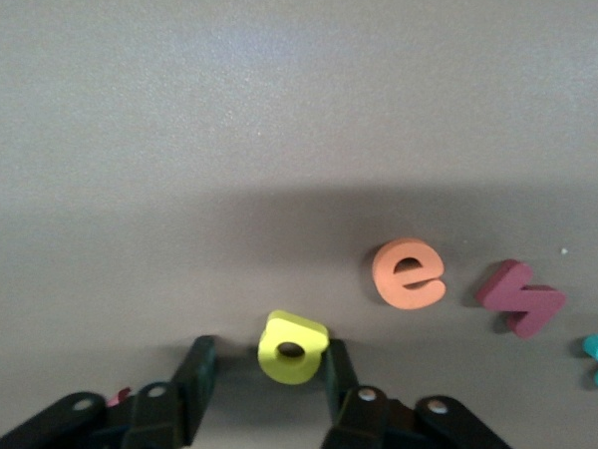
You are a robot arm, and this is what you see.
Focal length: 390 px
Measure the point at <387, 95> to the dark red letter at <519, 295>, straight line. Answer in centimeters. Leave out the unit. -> 8.8
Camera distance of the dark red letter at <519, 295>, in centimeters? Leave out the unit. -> 14.1
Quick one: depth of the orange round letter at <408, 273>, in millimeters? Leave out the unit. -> 141
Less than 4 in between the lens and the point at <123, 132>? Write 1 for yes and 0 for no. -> 0
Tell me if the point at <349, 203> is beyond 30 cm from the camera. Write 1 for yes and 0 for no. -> 0
